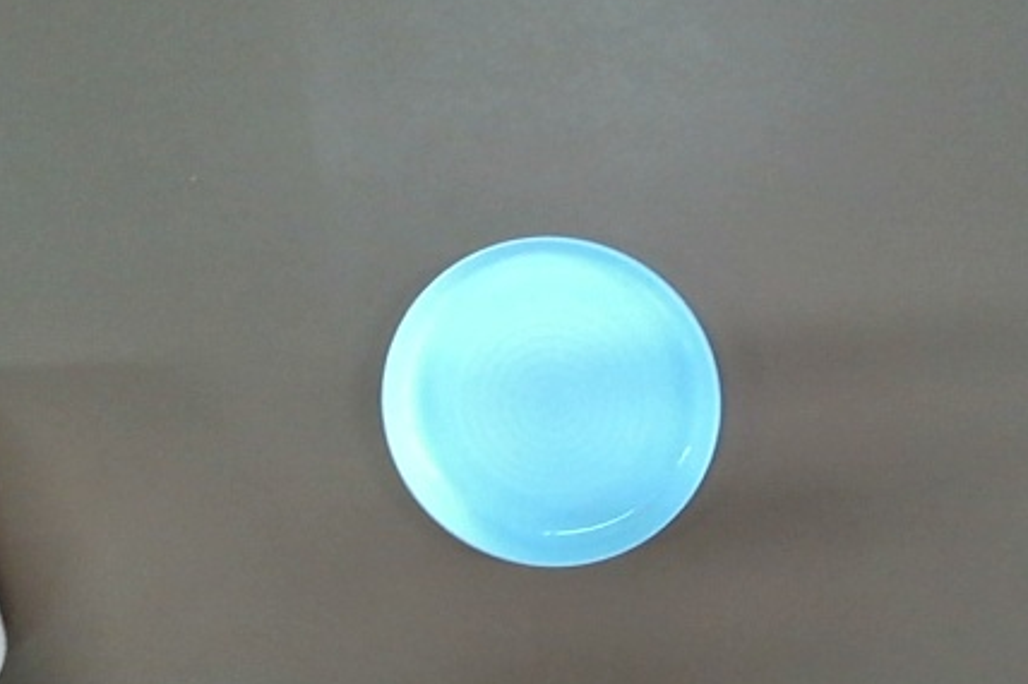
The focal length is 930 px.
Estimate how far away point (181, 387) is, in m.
0.526
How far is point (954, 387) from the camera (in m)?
0.515
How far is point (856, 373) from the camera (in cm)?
51.5
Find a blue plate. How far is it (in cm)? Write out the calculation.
Position in the image: (551, 382)
Opposite edges: (383, 402), (719, 402)
Apparent size = 719 - 383 = 336 px
True size ≈ 18.4 cm
Distance from the camera = focal length × true size / apparent size = 930 × 18.4 / 336 = 50.9 cm
